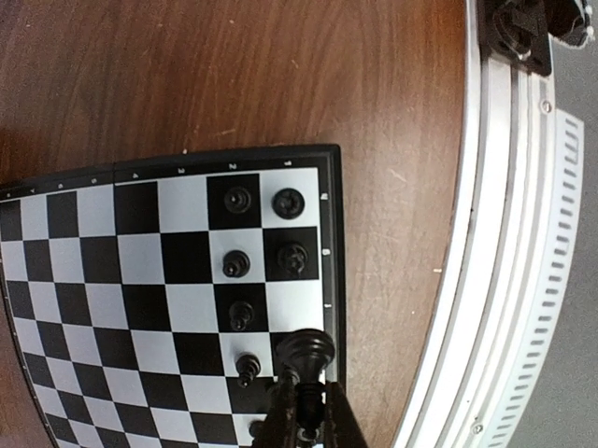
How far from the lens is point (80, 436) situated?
0.620 feet

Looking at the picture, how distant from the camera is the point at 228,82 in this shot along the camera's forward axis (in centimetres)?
18.5

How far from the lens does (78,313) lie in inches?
7.02

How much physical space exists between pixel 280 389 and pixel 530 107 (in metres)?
0.255

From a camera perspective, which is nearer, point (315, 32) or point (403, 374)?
point (315, 32)

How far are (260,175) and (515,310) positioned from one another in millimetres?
212

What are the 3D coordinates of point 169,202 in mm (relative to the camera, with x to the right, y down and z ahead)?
(-82, -18, 175)

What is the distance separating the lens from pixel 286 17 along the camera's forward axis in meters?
0.182

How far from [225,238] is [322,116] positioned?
0.316ft

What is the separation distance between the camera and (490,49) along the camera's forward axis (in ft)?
0.594

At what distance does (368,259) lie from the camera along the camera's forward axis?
7.83 inches

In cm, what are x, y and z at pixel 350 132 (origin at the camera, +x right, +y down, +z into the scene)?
(2.7, -6.4, 19.1)

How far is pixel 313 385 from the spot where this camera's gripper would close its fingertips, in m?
0.005

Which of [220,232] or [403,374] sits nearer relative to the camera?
[220,232]

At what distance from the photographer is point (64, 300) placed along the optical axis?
177 millimetres

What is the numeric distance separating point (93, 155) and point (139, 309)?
114 millimetres

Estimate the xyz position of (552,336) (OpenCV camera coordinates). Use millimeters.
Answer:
(214, 90, 208)

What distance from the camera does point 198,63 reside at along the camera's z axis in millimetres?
183

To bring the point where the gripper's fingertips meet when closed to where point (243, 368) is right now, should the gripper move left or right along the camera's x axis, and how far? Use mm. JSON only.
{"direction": "left", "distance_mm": 41}

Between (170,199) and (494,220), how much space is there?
217mm

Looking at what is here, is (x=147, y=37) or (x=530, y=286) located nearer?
(x=147, y=37)

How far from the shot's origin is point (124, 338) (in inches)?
7.12

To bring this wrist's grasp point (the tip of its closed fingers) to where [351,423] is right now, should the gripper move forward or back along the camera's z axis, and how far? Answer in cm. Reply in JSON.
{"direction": "back", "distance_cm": 2.5}

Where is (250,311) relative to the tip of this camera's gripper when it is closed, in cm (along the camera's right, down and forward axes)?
(-3.4, -0.8, 8.3)

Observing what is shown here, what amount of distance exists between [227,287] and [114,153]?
12.3 cm
